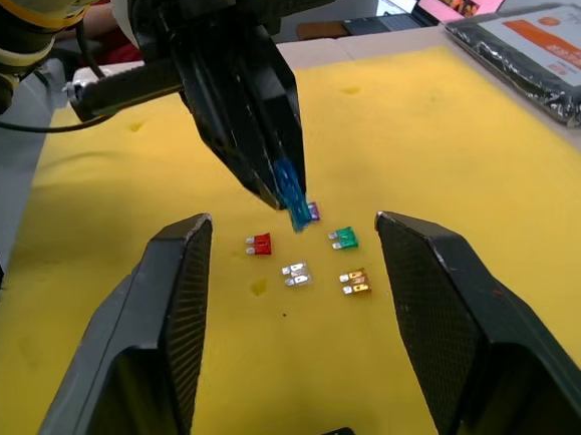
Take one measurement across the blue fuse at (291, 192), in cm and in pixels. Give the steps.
True size ≈ 2.0 cm
Opposite edges: (279, 160), (304, 228)
Size in the image = √((304 − 279)² + (228 − 160)²) = 72 px
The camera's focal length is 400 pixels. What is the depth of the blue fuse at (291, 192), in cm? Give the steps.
Distance = focal length × true size / size in the image = 400 × 2.0 / 72 = 11.1 cm
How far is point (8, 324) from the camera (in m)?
0.265
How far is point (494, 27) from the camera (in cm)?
57.7
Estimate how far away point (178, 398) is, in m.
0.066
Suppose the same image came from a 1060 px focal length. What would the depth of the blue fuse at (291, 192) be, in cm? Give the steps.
Distance = focal length × true size / size in the image = 1060 × 2.0 / 72 = 29.4 cm
